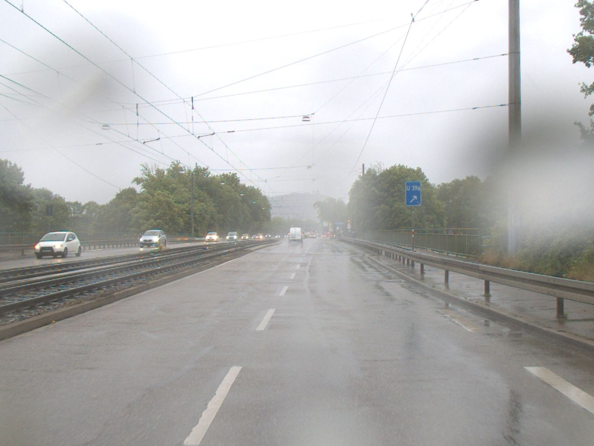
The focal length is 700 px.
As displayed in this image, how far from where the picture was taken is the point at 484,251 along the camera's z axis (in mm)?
30052

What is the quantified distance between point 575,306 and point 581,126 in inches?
549

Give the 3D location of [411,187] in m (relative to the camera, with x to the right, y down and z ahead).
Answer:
(4.49, -1.34, 27.49)

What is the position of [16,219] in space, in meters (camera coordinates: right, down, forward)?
(-22.06, -0.25, 56.71)

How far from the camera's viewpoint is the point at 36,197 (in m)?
58.0

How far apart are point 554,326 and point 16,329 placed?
803 cm

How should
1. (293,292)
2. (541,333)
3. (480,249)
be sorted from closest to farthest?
(541,333) → (293,292) → (480,249)

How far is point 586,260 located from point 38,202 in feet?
161

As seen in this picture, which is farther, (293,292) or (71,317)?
(293,292)

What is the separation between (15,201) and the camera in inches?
2200

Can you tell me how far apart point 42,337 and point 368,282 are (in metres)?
18.8

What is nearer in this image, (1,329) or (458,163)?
(1,329)

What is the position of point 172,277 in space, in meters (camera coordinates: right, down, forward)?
(-3.69, 1.53, 21.03)

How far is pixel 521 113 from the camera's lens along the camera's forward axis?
2635cm

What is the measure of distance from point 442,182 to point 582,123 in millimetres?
5507

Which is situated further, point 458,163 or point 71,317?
point 458,163

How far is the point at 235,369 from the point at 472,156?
21152 mm

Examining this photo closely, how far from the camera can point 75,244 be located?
44.5 meters

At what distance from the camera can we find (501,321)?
11974 millimetres

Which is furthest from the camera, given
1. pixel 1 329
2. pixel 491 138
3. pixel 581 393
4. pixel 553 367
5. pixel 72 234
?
pixel 72 234

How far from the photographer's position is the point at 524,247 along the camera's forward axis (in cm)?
2712

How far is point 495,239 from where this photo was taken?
27555 millimetres

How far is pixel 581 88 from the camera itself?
24.8m
